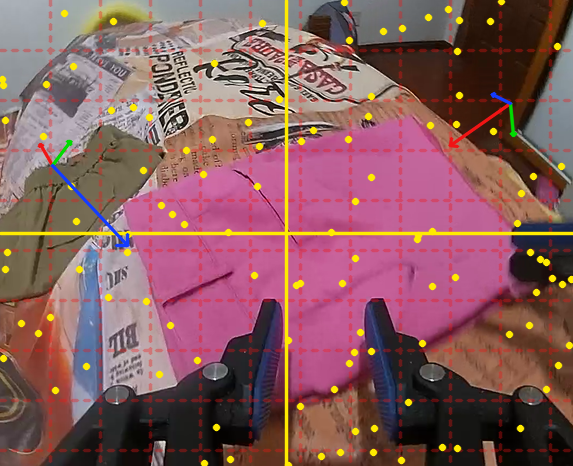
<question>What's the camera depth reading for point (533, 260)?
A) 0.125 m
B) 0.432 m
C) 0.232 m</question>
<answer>A</answer>
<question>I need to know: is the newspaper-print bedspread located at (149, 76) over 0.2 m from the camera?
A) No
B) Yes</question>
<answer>B</answer>
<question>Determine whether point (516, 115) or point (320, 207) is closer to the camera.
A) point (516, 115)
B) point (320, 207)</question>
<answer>B</answer>
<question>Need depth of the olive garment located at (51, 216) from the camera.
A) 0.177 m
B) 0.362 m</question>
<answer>B</answer>
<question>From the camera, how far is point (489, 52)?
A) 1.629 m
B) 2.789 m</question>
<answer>A</answer>
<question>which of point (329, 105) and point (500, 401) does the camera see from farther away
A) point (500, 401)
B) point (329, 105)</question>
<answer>B</answer>
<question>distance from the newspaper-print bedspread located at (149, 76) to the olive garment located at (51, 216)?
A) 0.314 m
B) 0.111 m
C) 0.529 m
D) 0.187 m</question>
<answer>A</answer>
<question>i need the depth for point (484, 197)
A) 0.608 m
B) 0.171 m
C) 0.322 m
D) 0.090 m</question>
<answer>C</answer>
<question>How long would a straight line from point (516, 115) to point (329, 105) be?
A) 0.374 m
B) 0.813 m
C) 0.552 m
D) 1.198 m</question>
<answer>D</answer>
